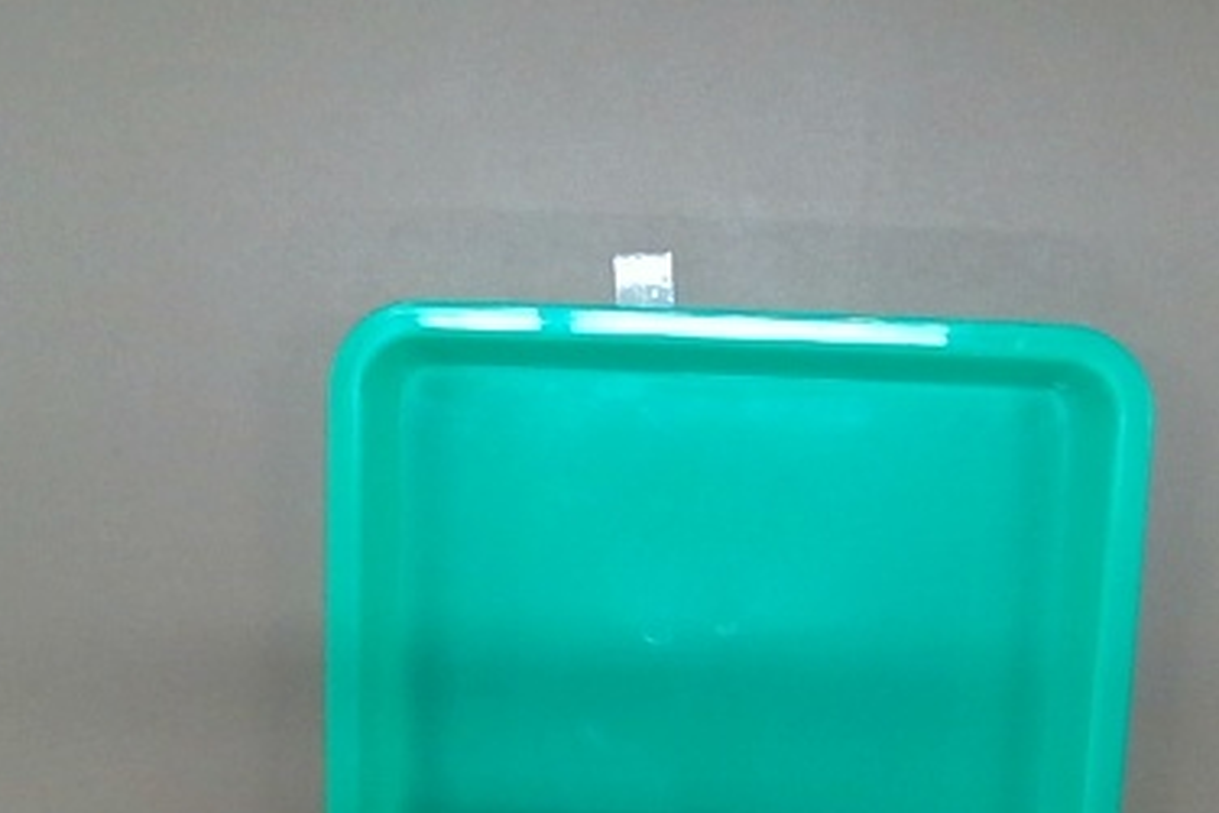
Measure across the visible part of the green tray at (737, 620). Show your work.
Physical size ≈ 33.3 cm
Edge pixels: (324, 608), (1137, 641)
Size in the image = √((1137 - 324)² + (641 - 608)²) = 814 px
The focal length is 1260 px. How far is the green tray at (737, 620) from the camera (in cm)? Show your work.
Depth = focal length · physical size / size in the image = 1260 · 33.3 / 814 = 51.5 cm
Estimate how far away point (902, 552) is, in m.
0.538
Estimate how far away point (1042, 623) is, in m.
0.542
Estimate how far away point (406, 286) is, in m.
0.526
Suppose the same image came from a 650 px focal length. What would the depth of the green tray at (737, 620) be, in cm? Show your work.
Depth = focal length · physical size / size in the image = 650 · 33.3 / 814 = 26.6 cm
